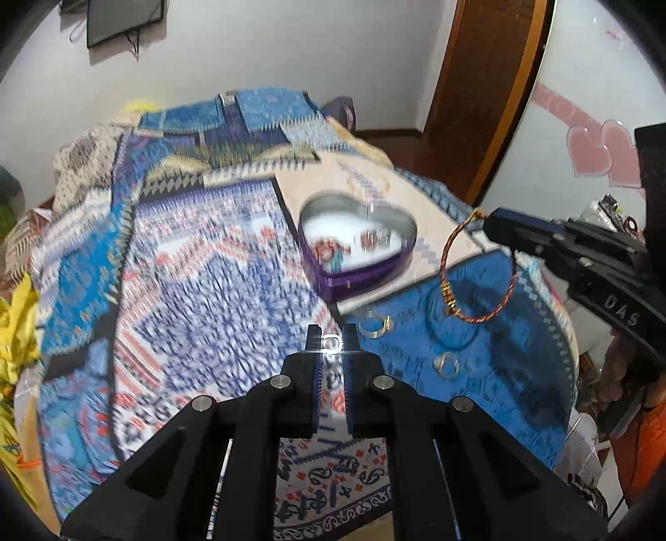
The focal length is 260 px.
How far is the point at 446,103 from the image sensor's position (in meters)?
1.559

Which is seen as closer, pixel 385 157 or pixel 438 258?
pixel 438 258

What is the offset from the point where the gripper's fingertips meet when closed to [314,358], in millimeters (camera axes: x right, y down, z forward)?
(-7, -1, -38)

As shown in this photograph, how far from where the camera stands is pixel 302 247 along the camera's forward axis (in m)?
0.197

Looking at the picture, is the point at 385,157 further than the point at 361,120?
No

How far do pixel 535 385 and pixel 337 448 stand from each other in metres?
0.167

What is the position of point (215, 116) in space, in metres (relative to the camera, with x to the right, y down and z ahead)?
(-0.333, -0.431, 0.576)

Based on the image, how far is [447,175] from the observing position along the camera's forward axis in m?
1.669

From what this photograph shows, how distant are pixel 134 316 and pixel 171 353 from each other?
0.041m

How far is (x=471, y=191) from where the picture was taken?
1.104 m

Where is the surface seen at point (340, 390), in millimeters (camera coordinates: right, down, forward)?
(5, 77, 149)

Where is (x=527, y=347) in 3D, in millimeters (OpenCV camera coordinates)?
(168, 68, 167)

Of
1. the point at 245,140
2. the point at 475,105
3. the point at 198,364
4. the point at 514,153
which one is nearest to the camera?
the point at 198,364

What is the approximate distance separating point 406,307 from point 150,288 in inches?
8.12

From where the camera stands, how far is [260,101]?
58.9 cm

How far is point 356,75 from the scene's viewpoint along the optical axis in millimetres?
1330

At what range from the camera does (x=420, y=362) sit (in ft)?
0.540

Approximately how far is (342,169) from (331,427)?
298mm

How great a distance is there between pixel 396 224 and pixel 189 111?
2.411 feet

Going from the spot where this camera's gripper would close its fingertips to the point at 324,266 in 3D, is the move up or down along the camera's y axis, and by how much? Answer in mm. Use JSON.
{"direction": "up", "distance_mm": 36}

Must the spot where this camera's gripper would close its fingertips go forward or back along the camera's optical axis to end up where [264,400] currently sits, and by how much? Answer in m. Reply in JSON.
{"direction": "back", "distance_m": 0.062}

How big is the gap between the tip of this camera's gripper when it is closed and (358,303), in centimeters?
6.8

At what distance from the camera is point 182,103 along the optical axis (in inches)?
37.48

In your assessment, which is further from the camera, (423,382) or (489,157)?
(489,157)

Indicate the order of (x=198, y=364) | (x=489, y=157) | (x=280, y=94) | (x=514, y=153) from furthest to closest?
(x=489, y=157), (x=514, y=153), (x=280, y=94), (x=198, y=364)

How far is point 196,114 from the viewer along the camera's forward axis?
57.0 centimetres

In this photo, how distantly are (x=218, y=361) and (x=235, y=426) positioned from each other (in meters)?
0.102
